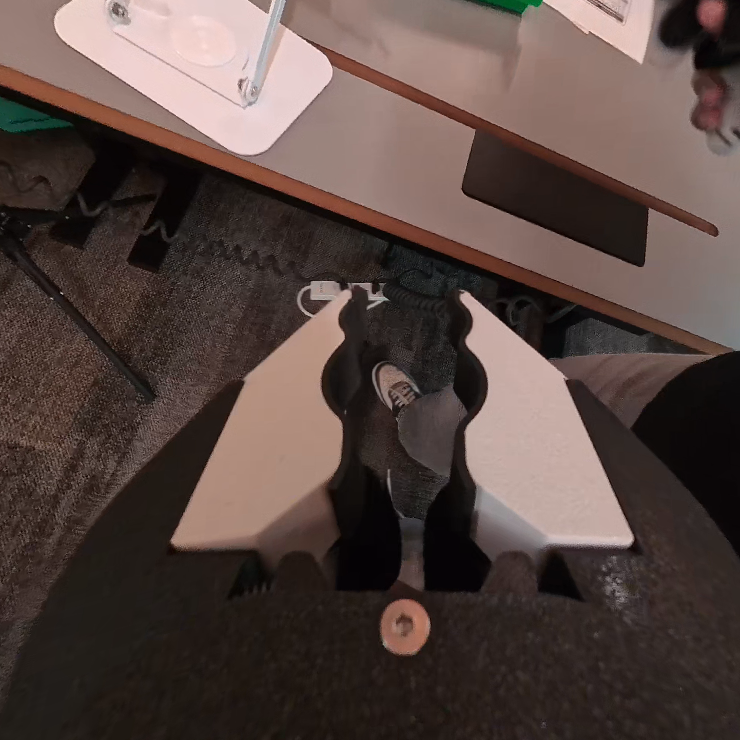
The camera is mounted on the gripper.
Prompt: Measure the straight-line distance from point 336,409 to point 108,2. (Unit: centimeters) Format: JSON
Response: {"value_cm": 51.2}

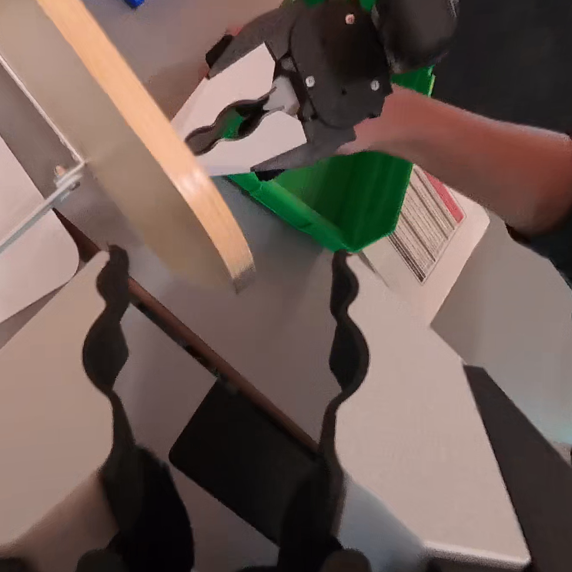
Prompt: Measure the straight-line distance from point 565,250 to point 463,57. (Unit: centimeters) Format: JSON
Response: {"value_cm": 63.5}

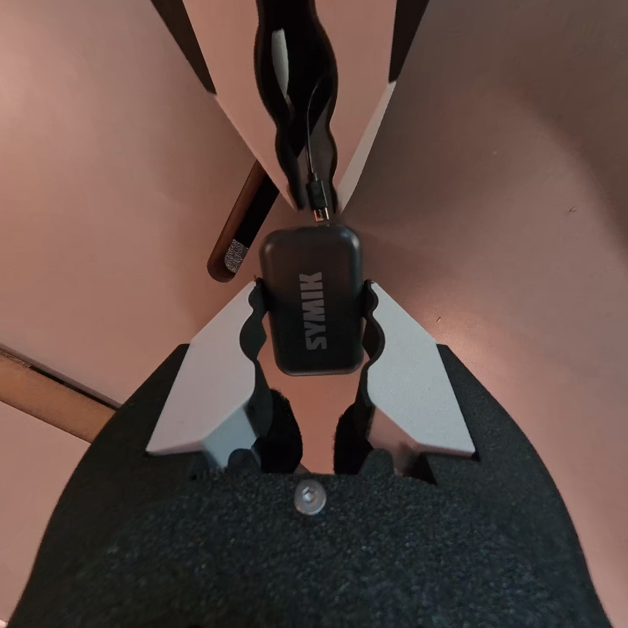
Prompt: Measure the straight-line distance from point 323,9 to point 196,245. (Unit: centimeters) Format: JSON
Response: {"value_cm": 13.7}

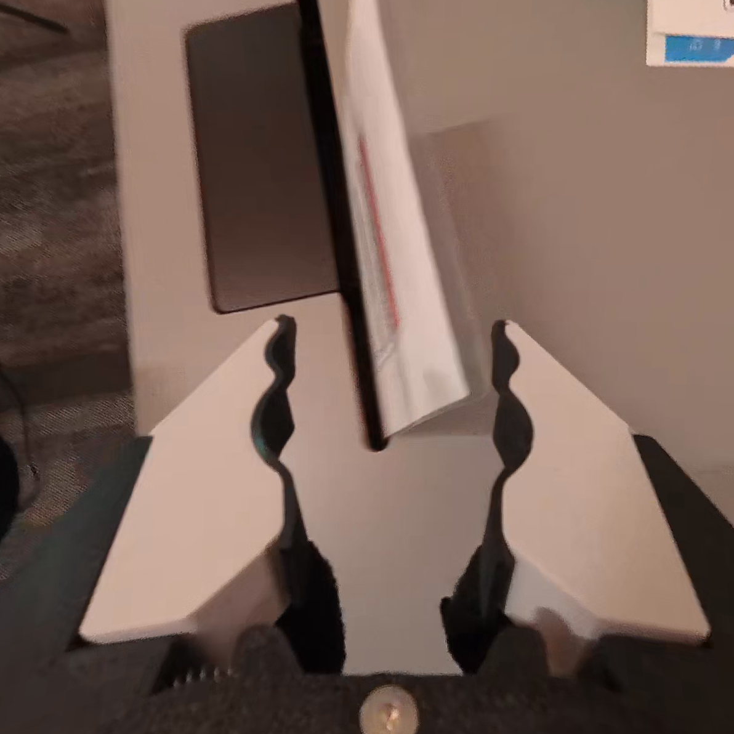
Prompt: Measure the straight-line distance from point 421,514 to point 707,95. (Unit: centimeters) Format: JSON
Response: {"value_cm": 36.4}

